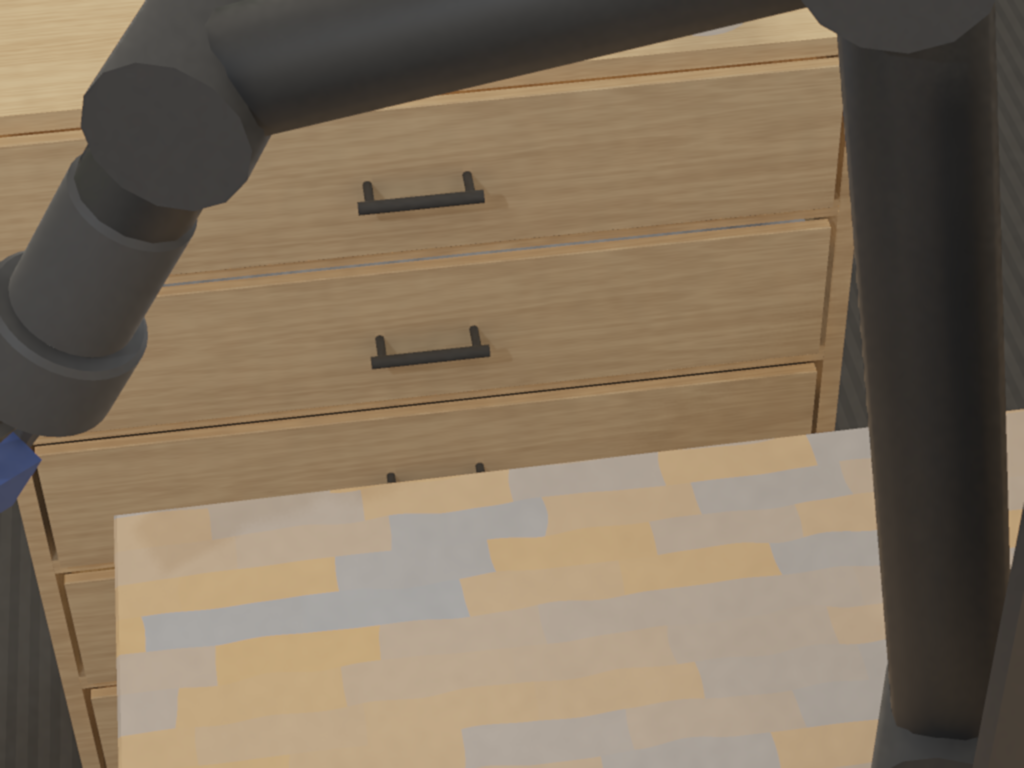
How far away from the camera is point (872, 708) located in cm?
121.8

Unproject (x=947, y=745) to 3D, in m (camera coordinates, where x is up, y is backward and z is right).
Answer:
(-0.166, -1.028, 0.200)

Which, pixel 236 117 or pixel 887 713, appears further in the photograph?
pixel 887 713

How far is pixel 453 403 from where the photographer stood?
1.981 meters

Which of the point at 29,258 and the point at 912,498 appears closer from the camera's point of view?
the point at 912,498

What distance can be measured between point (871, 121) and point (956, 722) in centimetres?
33.2

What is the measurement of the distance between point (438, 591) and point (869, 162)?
1.736 feet

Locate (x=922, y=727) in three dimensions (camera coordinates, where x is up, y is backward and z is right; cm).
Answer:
(-15.9, -103.3, 18.9)

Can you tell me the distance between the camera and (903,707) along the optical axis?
103.6 cm

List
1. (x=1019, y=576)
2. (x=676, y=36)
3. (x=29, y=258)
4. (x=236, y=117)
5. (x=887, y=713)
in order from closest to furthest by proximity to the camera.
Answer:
(x=1019, y=576), (x=676, y=36), (x=236, y=117), (x=29, y=258), (x=887, y=713)

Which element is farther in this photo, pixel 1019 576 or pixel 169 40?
pixel 169 40

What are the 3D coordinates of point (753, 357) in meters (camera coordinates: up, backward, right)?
(0.023, -1.981, 0.214)

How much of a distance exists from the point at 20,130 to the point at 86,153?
0.797 m

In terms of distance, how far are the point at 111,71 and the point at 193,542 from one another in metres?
0.478

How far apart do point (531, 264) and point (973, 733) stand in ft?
2.973

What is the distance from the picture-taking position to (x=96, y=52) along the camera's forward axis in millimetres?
1779

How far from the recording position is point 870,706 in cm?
121.9

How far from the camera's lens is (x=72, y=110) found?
1.723 metres

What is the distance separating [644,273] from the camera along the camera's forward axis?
189.7cm

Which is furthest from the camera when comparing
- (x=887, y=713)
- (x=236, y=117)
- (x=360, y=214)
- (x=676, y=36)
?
(x=360, y=214)

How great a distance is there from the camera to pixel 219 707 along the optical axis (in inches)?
48.35

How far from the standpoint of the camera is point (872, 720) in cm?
121.2

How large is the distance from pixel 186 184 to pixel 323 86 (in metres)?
0.082
